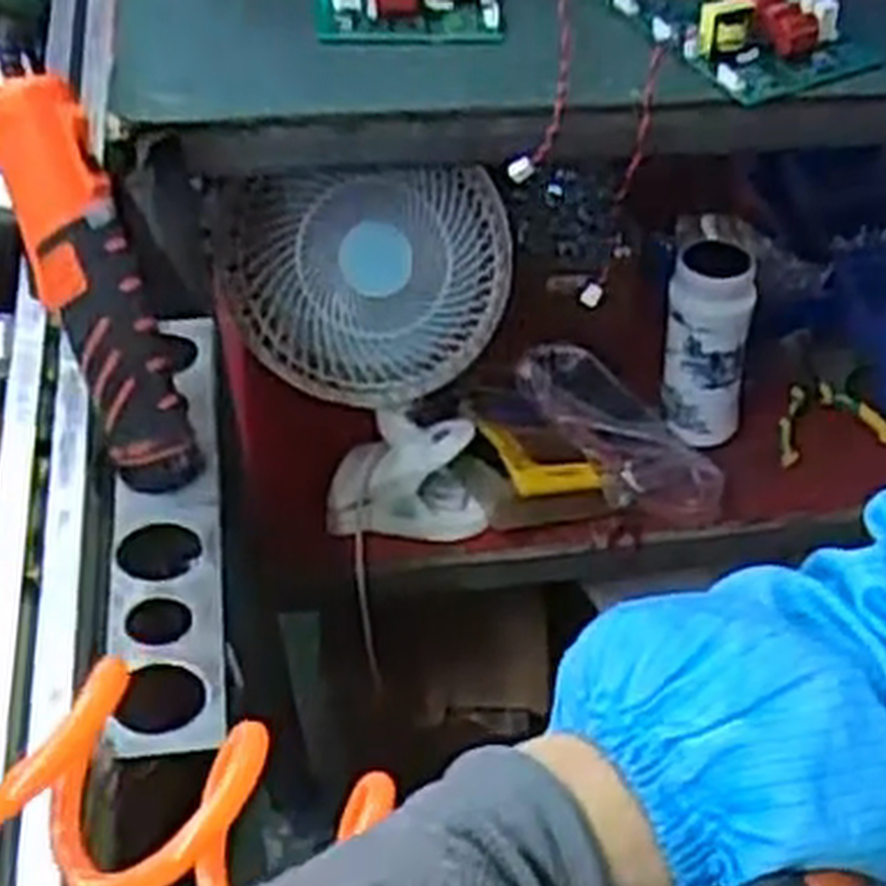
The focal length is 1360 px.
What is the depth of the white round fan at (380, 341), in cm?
106.7
